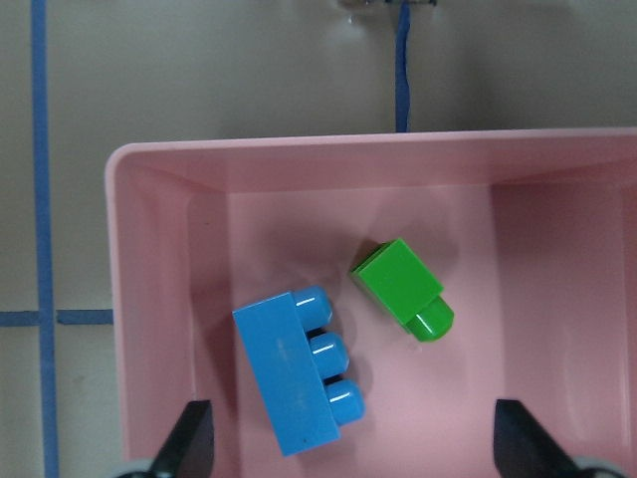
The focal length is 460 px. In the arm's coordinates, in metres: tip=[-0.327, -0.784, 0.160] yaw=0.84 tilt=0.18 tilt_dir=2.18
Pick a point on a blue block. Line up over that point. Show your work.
Blue block: at (300, 373)
Going straight down, the gripper lands at: (335, 346)
Offset right in the picture: about -0.022 m
Offset up in the picture: about -0.014 m
Picture right, in the arm's axes = (cos(yaw), sin(yaw)) = (cos(0.84), sin(0.84)) = (0.667, 0.745)
Picture up, in the arm's axes = (-sin(yaw), cos(yaw)) = (-0.745, 0.667)
Move = offset right * picture right + offset up * picture up = -0.022 * (0.667, 0.745) + (-0.014) * (-0.745, 0.667) = (-0.004, -0.026) m
Target = tip + move = (-0.327, -0.784) + (-0.004, -0.026) = (-0.331, -0.810) m
Distance to move = sqrt((-0.004)^2 + (-0.026)^2) = 0.026 m
Lined up already (within 0.02 m)? 0.026 >= 0.02, so no
